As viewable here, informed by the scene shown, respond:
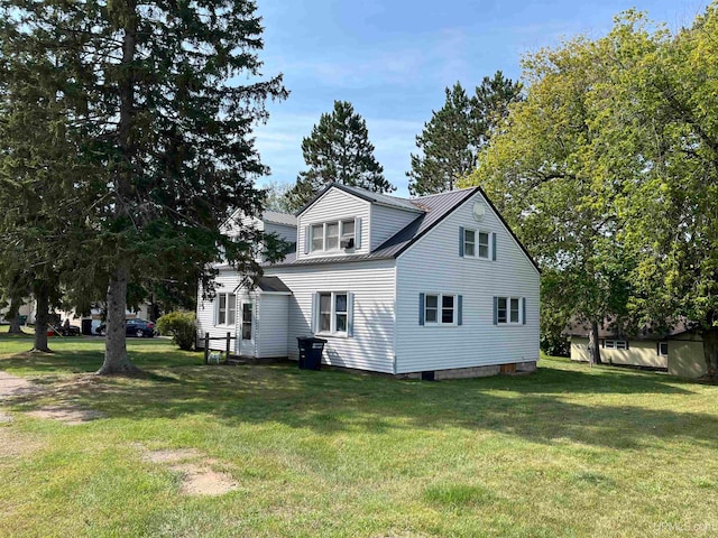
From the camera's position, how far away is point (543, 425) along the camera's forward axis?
962 cm

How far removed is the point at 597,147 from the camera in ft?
66.3

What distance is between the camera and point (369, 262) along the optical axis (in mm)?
17000

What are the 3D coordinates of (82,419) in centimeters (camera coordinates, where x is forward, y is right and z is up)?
(918, -481, -263)

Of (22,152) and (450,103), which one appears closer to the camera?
(22,152)

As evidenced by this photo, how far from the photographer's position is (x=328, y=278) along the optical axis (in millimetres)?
18438

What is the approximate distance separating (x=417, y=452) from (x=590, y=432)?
12.0 feet

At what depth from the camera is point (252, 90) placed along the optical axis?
1556 centimetres

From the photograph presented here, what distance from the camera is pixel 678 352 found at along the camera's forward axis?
1244 inches

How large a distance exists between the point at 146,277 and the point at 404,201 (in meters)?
9.80

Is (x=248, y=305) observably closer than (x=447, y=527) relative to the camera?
No

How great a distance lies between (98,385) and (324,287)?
7.87m

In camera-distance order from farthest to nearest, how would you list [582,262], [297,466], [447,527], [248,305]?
[582,262] → [248,305] → [297,466] → [447,527]

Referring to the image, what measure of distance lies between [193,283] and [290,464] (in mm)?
11337

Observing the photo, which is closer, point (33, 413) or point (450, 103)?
point (33, 413)

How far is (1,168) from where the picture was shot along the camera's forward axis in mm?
12859

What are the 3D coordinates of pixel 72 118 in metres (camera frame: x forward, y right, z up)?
(13.66, -7.43, 3.91)

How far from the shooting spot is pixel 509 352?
20391mm

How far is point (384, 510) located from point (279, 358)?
15115mm

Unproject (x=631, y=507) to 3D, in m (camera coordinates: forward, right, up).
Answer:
(5.36, 2.77, -2.42)

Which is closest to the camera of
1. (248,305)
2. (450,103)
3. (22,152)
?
(22,152)

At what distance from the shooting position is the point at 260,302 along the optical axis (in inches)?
758

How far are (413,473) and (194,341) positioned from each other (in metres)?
20.2
